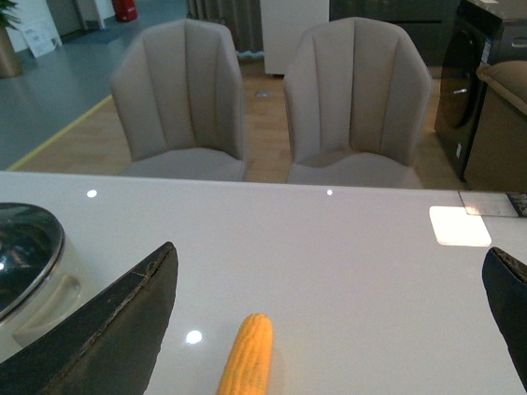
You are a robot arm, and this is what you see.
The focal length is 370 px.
Question: How do I reposition the tool tip sideways and up or down so it's aimed at the corn at pixel (248, 364)? Report lengths in millimetres.
Answer: 61 millimetres to the left, 288 millimetres down.

Question: How far does the TCP still need to travel forward to reach the level of the corn at pixel (248, 364)? Report lengths in millimetres.
Answer: Approximately 155 millimetres.

Question: For alignment with the pot at pixel (47, 282), what lateral step should the arm take? Report lengths in millimetres.
Answer: 266 millimetres to the left.

Question: Where does the pot at pixel (47, 282) lie vertically with respect to the gripper's line of approach, according to the wrist camera? Report lengths in millimetres.
Answer: 213 millimetres down.

Question: What distance along the pointing axis separates the jaws from the pot at pixel (47, 282)? Report lengths in millimetres.
Answer: Approximately 194 millimetres.

